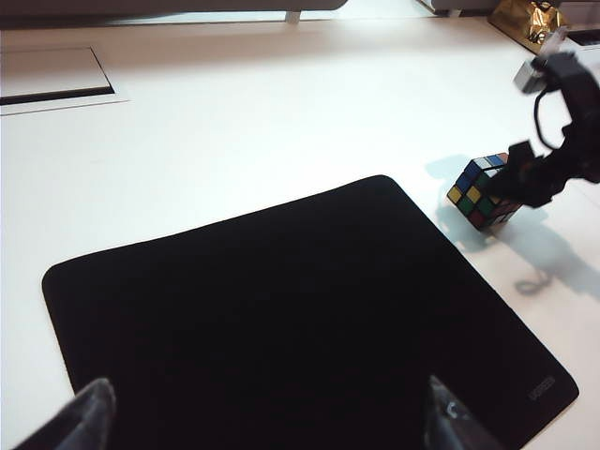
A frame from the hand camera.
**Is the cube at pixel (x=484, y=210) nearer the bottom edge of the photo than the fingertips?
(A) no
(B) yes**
A

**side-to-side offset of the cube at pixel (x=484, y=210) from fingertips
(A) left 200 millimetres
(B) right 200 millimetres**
B

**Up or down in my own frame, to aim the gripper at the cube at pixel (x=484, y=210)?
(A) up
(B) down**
B

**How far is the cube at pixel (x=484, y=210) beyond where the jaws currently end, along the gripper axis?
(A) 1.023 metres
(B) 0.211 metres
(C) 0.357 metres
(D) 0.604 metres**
C

